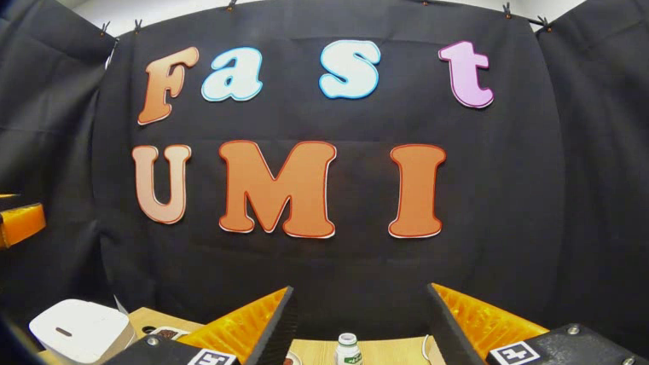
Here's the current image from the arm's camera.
Operator: Where in the image can you see a small white bottle?
Robot: [348, 360]
